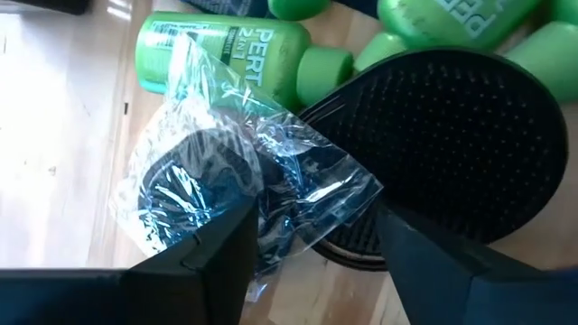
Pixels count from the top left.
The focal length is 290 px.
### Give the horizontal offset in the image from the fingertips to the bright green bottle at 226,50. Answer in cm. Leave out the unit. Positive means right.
-3.7

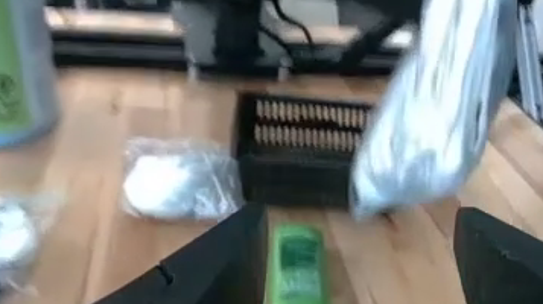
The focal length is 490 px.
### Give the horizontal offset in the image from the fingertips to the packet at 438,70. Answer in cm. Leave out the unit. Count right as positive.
2.2

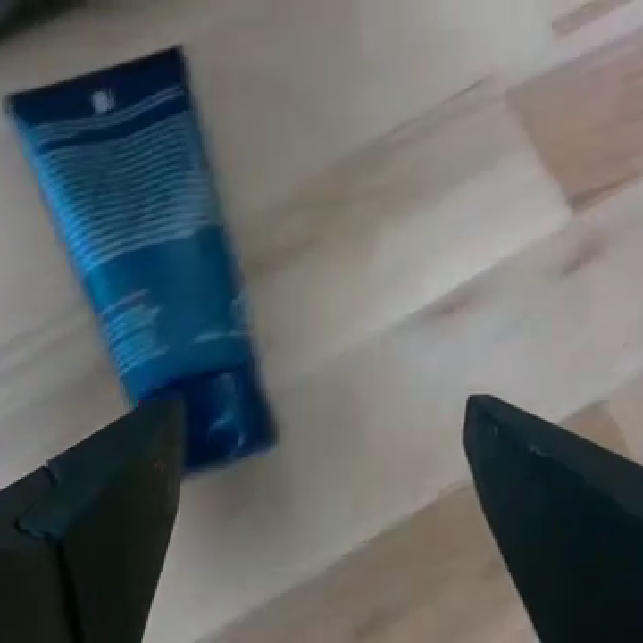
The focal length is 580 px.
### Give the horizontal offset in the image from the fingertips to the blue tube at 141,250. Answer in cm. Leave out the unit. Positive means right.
-3.9

